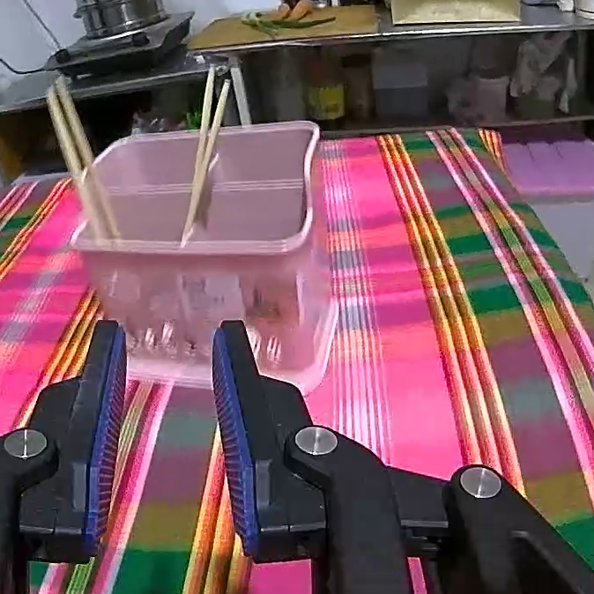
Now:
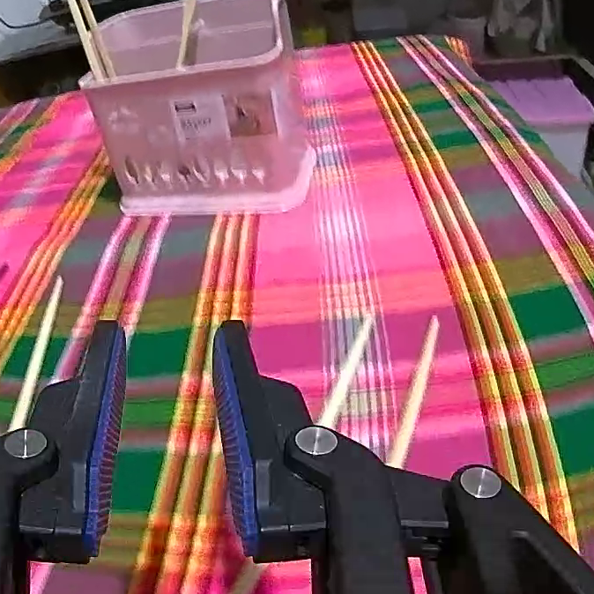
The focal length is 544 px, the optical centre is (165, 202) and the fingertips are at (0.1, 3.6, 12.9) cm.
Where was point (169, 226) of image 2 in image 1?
[172, 399]
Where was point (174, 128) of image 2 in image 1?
[181, 299]
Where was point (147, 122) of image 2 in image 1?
[150, 287]
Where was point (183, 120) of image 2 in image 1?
[192, 293]
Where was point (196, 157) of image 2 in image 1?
[204, 328]
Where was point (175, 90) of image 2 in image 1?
[184, 264]
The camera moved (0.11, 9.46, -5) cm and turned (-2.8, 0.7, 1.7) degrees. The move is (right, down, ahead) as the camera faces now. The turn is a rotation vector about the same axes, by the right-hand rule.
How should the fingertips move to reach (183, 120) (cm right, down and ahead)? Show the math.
Match in image 1: (192, 293)
Lens distortion: small
Without the rotation = (192, 293) rotated by (2.8, -0.7, -1.7) degrees = (187, 265)
Parallax in y = 265 - 120 = 145 px
Pixels from centre = 265 - 202 = 63 px
Depth = (focal length · move down - pixels from centre · move ahead) / parallax = (544 · 9.46 - 63 · (-5)) / 145 = (5146.24 - (-315)) / 145 = 5461.24 / 145 = 37.7 cm
Right of the camera = (x - centre x) · depth / focal length = (183 - 165) · 37.7 / 544 = 1.2 cm
Down from the camera = (y - centre y) · depth / focal length = (120 - 202) · 37.7 / 544 = -5.7 cm
Offset = (right, down, depth) - fingertips = (1.2, -5.7, 37.7) - (0.1, 3.6, 12.9) = (1.1, -9.3, 24.8) cm
Between the fingers? no
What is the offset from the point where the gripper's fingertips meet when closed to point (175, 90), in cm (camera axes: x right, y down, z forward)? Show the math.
Match in image 1: (184, 264)
Lens distortion: small
Without the rotation = (184, 264) rotated by (2.8, -0.7, -1.7) degrees = (179, 237)
Parallax in y = 237 - 90 = 147 px
Pixels from centre = 237 - 202 = 35 px
Depth = (focal length · move down - pixels from centre · move ahead) / parallax = (544 · 9.46 - 35 · (-5)) / 147 = (5146.24 - (-175)) / 147 = 5321.24 / 147 = 36.2 cm
Right of the camera ≈ 0.7 cm
Down from the camera ≈ -7.6 cm
Offset = (right, down, depth) - fingertips = (0.7, -7.6, 36.2) - (0.1, 3.6, 12.9) = (0.6, -11.2, 23.3) cm
Between the fingers? no
